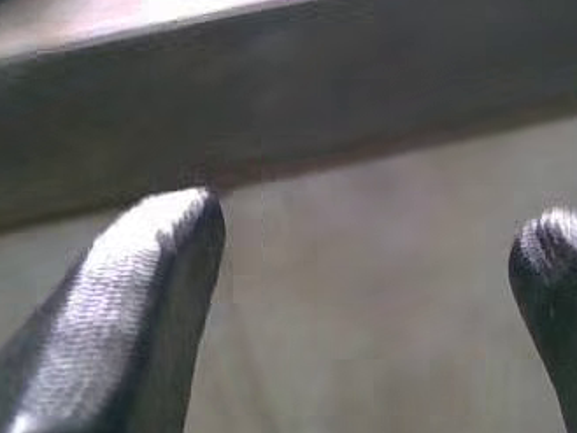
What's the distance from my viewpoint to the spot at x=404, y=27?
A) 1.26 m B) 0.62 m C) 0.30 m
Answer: C) 0.30 m
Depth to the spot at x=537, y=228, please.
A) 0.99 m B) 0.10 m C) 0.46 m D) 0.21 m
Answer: B) 0.10 m
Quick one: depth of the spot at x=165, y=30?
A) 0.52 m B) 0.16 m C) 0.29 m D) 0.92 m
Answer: C) 0.29 m
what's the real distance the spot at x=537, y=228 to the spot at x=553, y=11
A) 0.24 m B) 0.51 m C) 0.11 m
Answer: A) 0.24 m
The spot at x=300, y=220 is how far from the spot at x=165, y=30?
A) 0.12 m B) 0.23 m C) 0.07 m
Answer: A) 0.12 m
